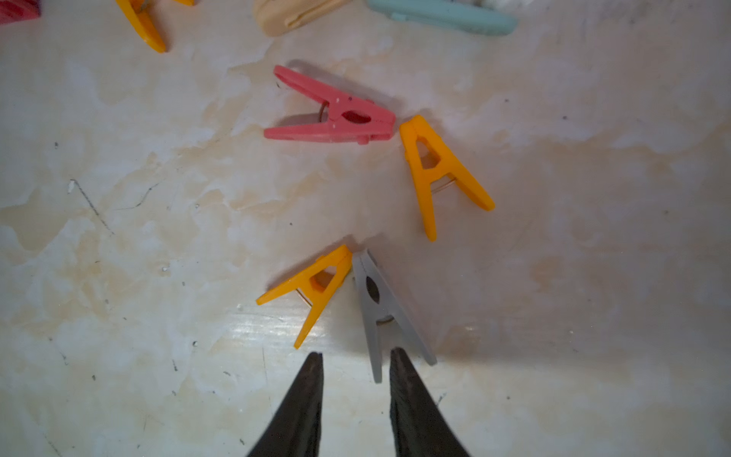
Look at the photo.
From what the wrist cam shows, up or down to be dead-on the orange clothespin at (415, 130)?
Up.
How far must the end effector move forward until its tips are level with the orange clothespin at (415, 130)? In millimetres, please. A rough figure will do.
Approx. 54 mm.
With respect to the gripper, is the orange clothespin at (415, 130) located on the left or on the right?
Right.
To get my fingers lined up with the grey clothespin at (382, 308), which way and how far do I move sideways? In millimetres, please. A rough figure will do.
Right by 10 mm.
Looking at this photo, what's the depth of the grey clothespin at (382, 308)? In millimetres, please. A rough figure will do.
Approx. 121 mm.
